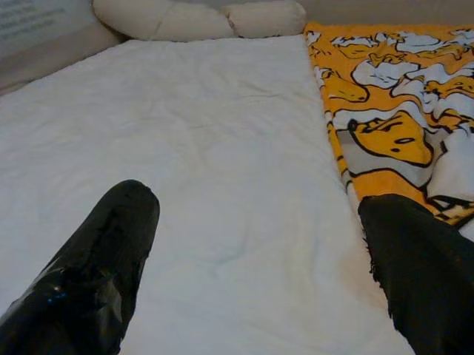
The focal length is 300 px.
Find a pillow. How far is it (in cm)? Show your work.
Position in the image: (285, 16)
Edge pixels: (230, 21), (305, 16)
Size in pixels = √((305 − 230)² + (21 − 16)²) = 75 px
Physical size ≈ 25.6 cm
Depth = focal length × physical size / size in pixels = 300 × 25.6 / 75 = 102.4 cm
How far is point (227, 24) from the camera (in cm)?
103.3
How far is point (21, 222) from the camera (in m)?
0.35
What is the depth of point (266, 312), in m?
0.24
